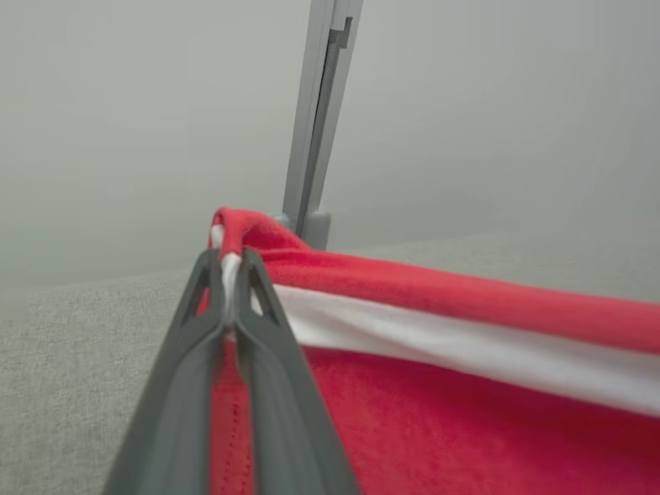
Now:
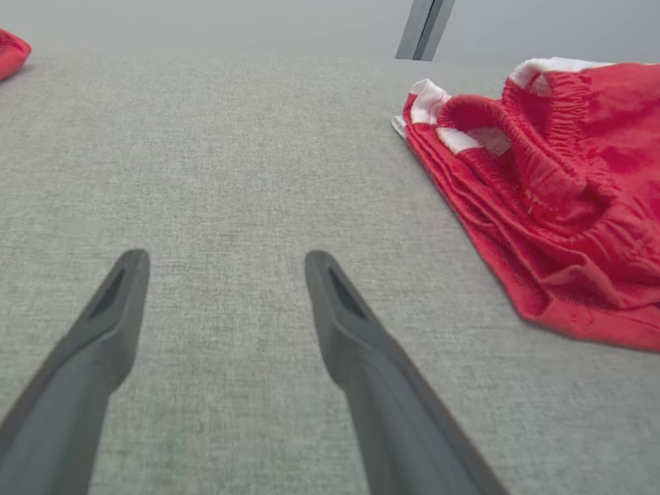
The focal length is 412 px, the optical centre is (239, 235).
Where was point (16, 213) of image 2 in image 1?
out of view
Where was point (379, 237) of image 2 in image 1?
out of view
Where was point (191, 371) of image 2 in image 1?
out of view
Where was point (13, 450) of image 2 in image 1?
on the gripper
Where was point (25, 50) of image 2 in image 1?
out of view
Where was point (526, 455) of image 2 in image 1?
out of view
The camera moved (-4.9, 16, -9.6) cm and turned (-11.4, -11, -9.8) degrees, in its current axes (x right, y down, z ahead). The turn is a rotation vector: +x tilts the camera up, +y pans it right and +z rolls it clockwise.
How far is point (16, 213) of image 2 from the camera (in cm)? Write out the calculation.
Same point in image 1: out of view, so can't triangulate
Depth ~ 18.6 cm
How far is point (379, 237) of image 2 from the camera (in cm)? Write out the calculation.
Same point in image 1: out of view, so can't triangulate
Depth ~ 18.3 cm
